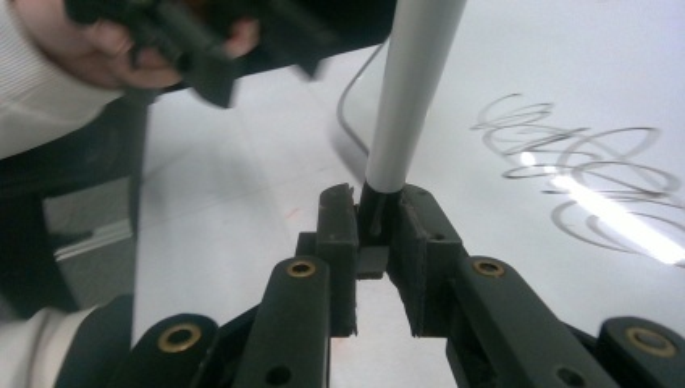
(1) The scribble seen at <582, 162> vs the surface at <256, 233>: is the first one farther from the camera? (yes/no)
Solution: no
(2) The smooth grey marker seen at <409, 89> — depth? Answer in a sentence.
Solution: The z-distance from the camera to the smooth grey marker seen at <409, 89> is 65 mm.
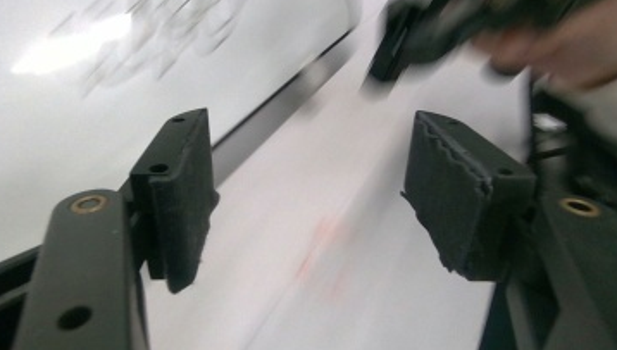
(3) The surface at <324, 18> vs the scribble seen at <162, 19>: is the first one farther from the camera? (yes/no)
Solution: yes
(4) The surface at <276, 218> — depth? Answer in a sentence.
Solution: The z-distance from the camera to the surface at <276, 218> is 241 mm.
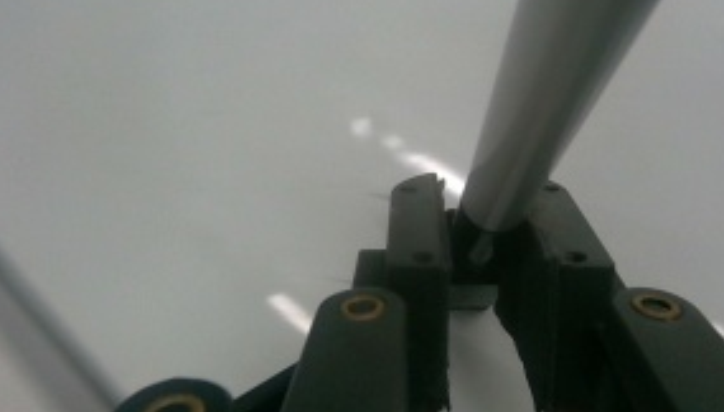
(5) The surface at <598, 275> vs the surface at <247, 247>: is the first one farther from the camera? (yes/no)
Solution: no
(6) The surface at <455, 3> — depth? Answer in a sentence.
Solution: The z-distance from the camera to the surface at <455, 3> is 143 mm.
